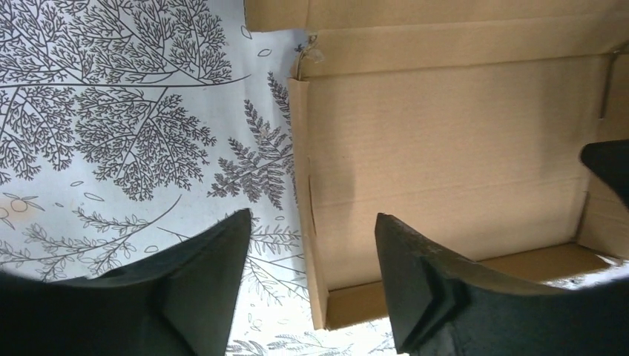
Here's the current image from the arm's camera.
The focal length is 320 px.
[request] How far apart sideways are the gripper tips and the box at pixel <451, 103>, and in what direction?
[1] right by 80 millimetres
[2] left by 80 millimetres
[reply] 1
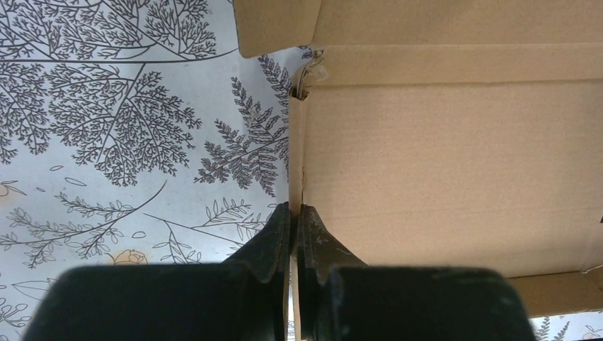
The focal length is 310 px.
[request] How far apart sideways are the gripper tips and the cardboard strip at pixel <371, 64>, and in what direction?
[1] left by 33 millimetres
[2] right by 33 millimetres
[reply] 2
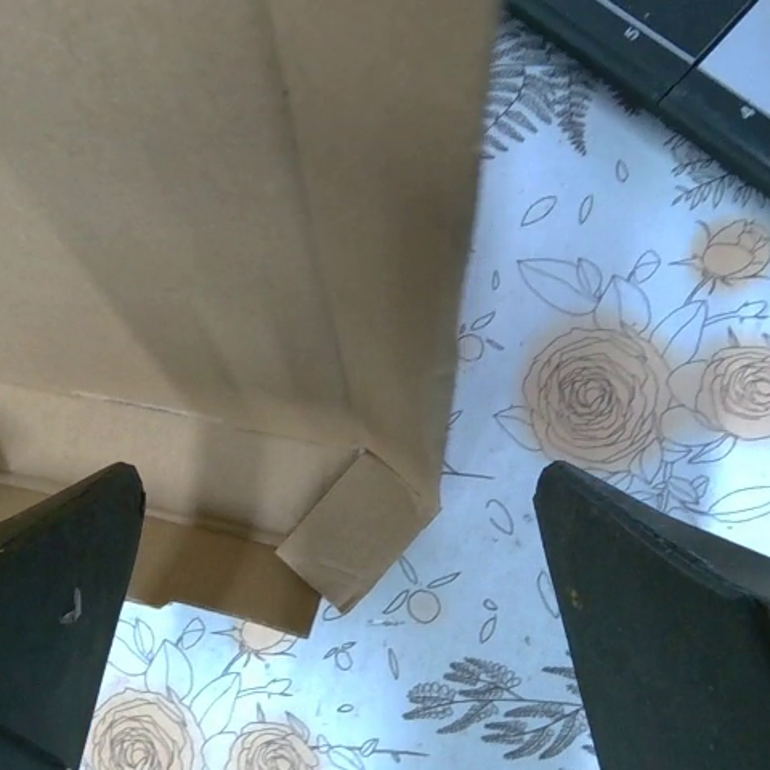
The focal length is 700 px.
[request] How far apart sideways are the gripper tips and the box at pixel <63, 231>, and in what direction?
[1] left by 52 millimetres
[2] right by 52 millimetres
[reply] 1
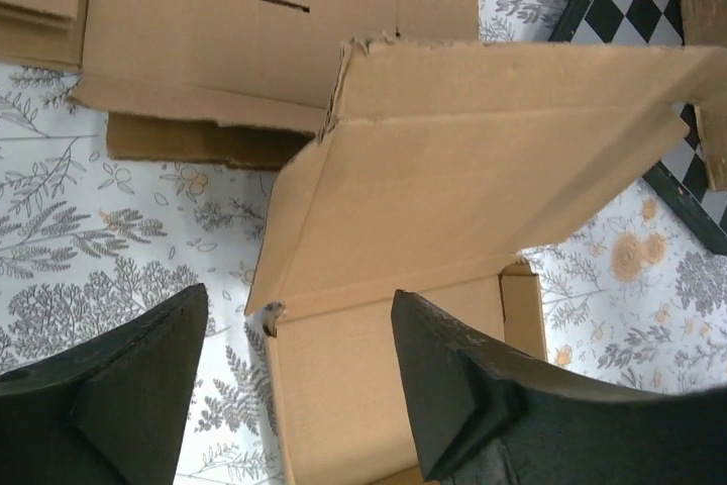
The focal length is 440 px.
[request] How far apart sideways are the gripper tips and the chequered board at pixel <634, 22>, and in what direction?
[1] right by 284 millimetres
[2] left by 284 millimetres
[reply] 1
